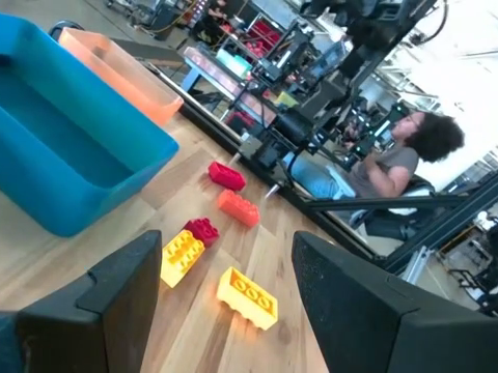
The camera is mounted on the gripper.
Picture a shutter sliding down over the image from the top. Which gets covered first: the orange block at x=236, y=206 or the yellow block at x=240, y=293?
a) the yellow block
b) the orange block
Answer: b
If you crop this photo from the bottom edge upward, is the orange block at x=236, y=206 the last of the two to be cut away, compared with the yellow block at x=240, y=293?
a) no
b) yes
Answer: b
